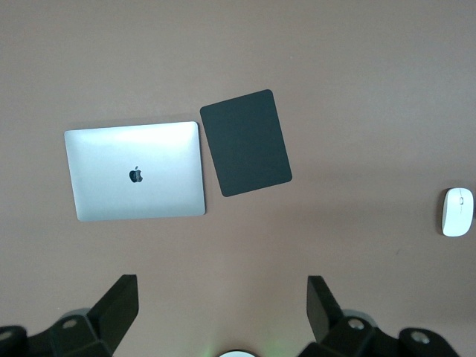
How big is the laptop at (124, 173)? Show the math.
True size ≈ 30.4 cm
Edge pixels: (70, 177), (201, 168)
Size in pixels = √((201 - 70)² + (177 - 168)²) = 131 px
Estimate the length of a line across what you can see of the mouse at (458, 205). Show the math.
True size ≈ 11.0 cm
Edge pixels: (455, 236), (460, 188)
Size in pixels = √((460 - 455)² + (236 - 188)²) = 48 px
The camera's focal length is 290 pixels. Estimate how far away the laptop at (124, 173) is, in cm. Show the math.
Distance from the camera = focal length × true size / size in pixels = 290 × 30.4 / 131 = 67.3 cm
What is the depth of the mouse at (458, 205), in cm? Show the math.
Distance from the camera = focal length × true size / size in pixels = 290 × 11.0 / 48 = 66.5 cm
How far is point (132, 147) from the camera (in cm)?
64.3
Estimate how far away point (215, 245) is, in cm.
68.1
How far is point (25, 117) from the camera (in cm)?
64.7
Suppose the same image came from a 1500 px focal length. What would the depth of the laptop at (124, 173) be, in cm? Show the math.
Distance from the camera = focal length × true size / size in pixels = 1500 × 30.4 / 131 = 348.1 cm
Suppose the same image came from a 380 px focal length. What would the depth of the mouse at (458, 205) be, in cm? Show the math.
Distance from the camera = focal length × true size / size in pixels = 380 × 11.0 / 48 = 87.1 cm
